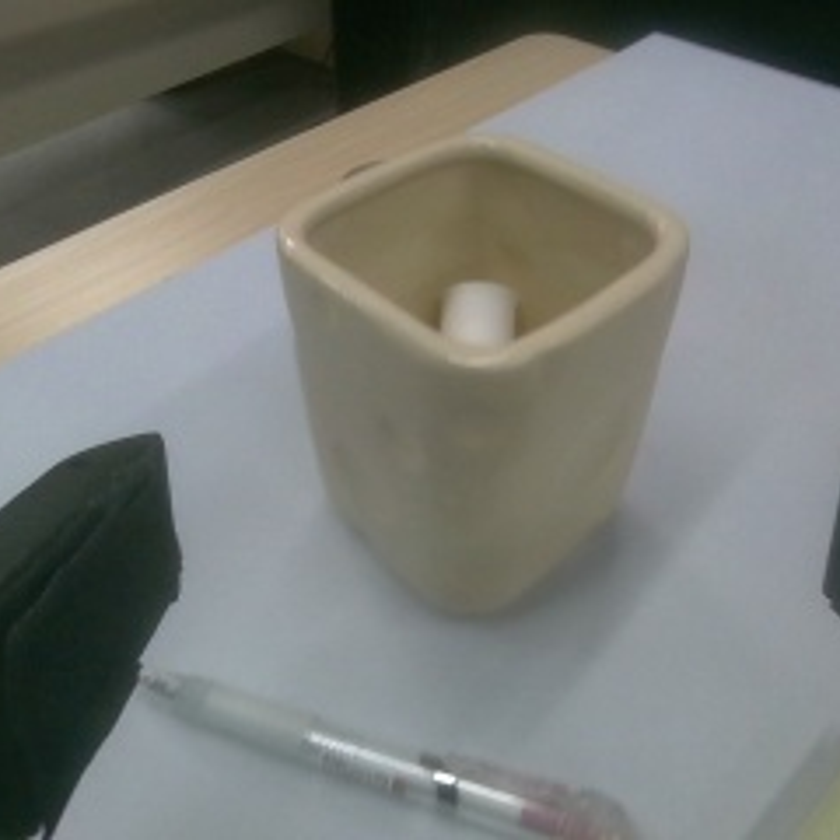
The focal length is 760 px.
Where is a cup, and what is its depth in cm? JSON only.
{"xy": [484, 369], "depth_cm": 15.1}
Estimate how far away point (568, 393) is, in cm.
16.8
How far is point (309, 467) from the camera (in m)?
0.272
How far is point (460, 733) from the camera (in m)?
0.208
